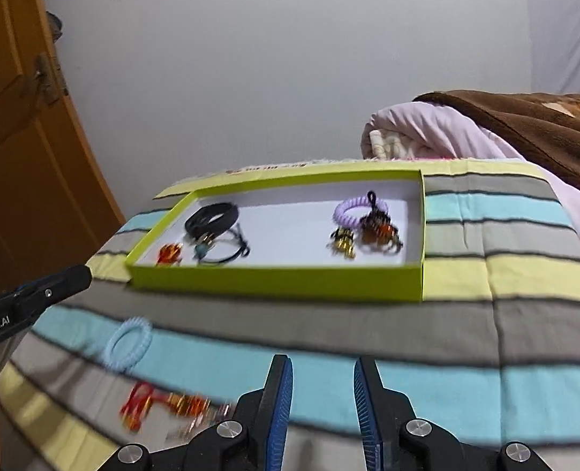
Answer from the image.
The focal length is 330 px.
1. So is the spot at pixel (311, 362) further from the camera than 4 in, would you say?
Yep
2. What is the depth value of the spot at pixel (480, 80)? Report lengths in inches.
49.1
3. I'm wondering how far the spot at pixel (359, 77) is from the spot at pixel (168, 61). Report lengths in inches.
29.8
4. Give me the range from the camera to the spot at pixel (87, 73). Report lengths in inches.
41.2
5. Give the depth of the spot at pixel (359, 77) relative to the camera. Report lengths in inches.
48.2
